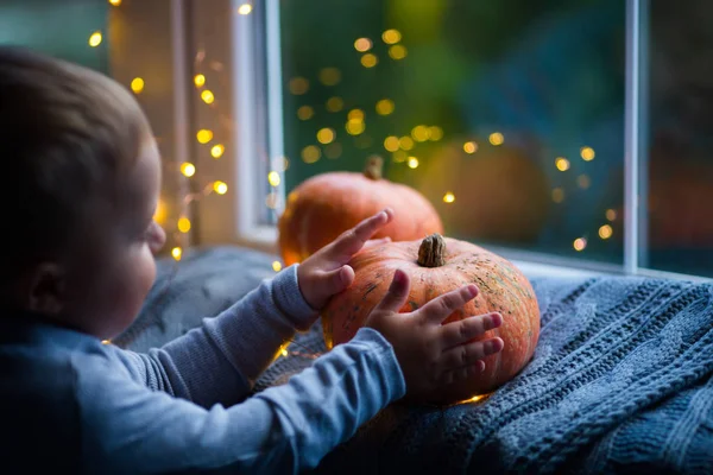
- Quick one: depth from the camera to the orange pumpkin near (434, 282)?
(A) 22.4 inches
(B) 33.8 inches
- (B)
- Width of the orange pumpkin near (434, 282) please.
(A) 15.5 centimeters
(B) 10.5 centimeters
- (A)
